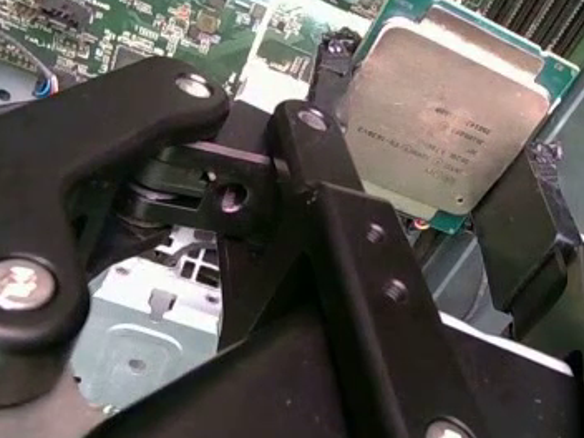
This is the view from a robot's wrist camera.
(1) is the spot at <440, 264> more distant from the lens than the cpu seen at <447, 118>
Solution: yes
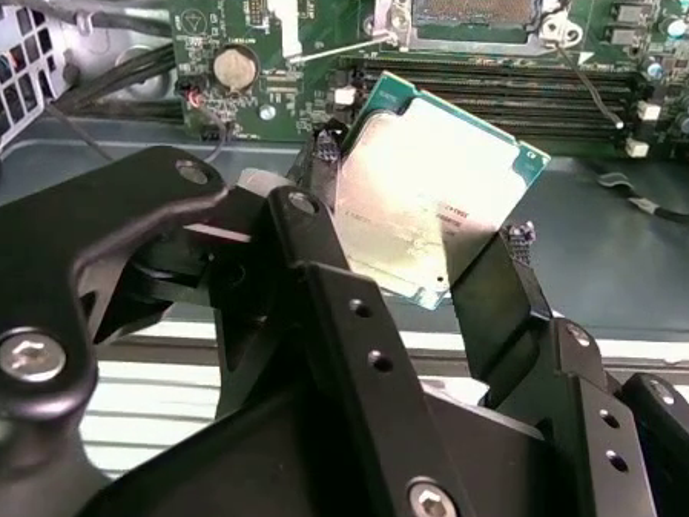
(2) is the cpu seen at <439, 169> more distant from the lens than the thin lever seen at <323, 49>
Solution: no
